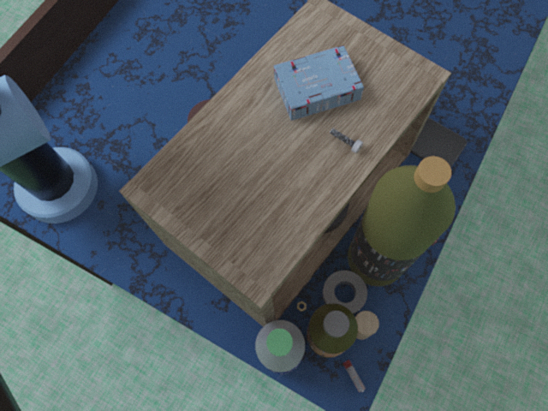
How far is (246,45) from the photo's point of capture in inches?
34.53

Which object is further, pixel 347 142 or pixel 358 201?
pixel 358 201

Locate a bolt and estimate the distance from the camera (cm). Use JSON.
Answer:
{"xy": [348, 140], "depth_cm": 54.1}

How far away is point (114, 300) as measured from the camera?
1.473 m

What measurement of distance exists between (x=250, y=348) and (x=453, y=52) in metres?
0.630

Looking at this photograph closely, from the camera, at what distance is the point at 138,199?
0.533 meters

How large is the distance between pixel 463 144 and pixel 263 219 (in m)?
0.433

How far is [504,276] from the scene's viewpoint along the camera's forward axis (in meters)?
1.464

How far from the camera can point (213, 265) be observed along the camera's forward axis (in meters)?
0.503

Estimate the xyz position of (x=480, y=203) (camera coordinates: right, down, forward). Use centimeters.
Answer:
(68.1, -0.7, 155.3)

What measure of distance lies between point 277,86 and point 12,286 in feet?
4.278

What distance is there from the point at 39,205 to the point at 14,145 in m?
0.177

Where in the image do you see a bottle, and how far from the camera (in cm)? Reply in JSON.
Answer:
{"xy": [280, 346], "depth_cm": 53.8}

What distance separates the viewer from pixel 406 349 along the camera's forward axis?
1394 mm

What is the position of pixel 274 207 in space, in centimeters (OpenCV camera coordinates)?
(0.0, 0.2, 52.6)

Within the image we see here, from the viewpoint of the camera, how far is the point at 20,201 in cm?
73.8

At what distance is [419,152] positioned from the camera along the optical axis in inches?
30.62

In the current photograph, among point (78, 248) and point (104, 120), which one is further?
point (104, 120)

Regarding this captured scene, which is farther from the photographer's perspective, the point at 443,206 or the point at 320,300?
the point at 320,300
